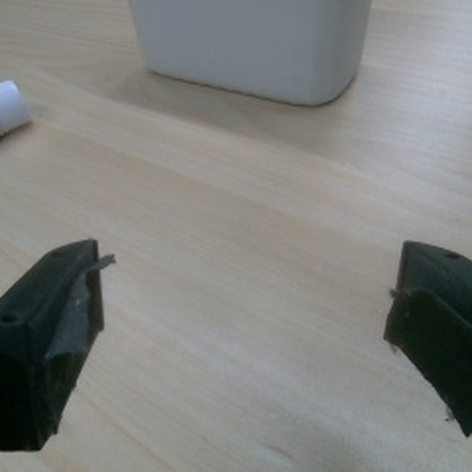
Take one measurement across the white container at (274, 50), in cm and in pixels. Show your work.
True size ≈ 14.1 cm
Edges: (142, 52), (360, 52)
Size in the image = 360 - 142 = 218 px
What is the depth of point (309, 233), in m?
0.195
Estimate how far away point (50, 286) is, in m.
0.075
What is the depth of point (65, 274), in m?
0.080
